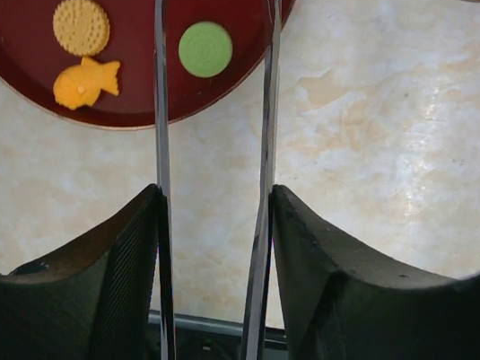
If the gripper's shell got scuffed by the yellow cookie at (79, 22), which side, right or left in the camera's view, would the scuff most likely be on?
Left.
Should the camera swing left or right to bring the yellow cookie at (79, 22) toward the centre of the view?
Left.
